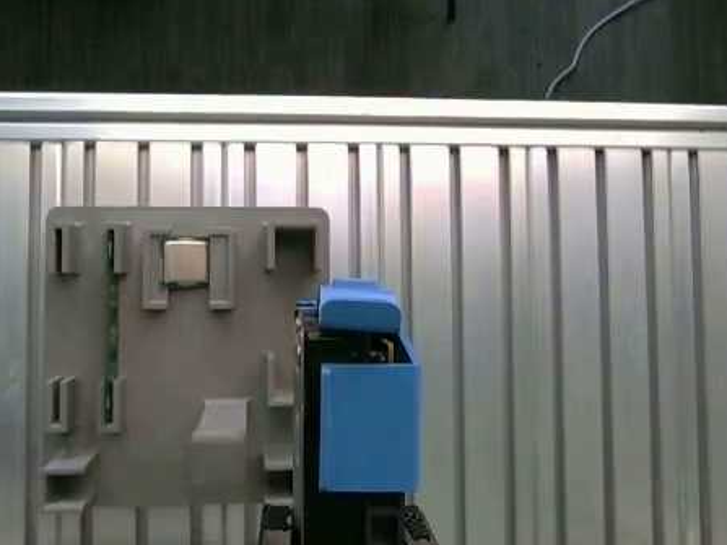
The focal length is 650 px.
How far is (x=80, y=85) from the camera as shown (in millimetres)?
1230

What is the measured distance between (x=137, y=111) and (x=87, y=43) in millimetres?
925

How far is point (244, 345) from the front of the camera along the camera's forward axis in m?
0.467

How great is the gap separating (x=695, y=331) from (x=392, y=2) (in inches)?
40.06

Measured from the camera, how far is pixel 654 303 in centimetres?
52.7

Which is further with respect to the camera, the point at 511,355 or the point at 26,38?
the point at 26,38

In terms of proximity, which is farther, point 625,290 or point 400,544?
point 625,290

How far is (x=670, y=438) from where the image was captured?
52.6 centimetres

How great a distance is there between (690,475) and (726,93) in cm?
119.0

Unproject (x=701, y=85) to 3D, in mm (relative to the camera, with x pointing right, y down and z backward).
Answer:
(729, -405, -1432)

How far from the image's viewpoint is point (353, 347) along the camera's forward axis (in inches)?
5.38

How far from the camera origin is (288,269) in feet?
1.551

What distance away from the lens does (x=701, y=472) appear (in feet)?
1.739

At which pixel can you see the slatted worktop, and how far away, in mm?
(570, 342), 515 mm

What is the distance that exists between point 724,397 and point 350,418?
504mm

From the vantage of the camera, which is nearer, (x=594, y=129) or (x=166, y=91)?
(x=594, y=129)

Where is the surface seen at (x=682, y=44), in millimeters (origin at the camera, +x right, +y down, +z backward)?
(687, -494, -1427)

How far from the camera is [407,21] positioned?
4.355ft
